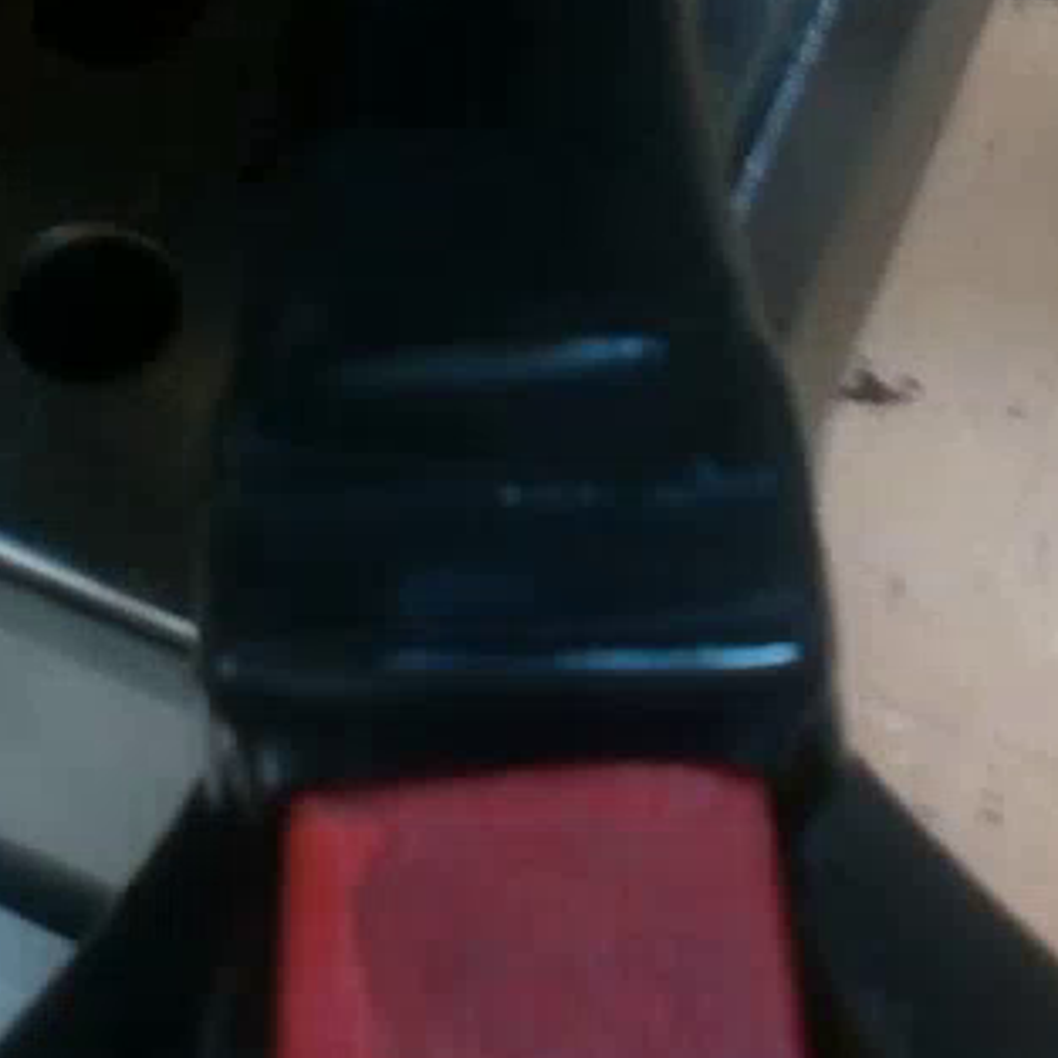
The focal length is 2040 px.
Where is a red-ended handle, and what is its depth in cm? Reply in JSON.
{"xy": [529, 961], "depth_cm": 8.0}
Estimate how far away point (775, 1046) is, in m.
0.08
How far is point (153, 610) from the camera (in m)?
0.20
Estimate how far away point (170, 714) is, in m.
0.20
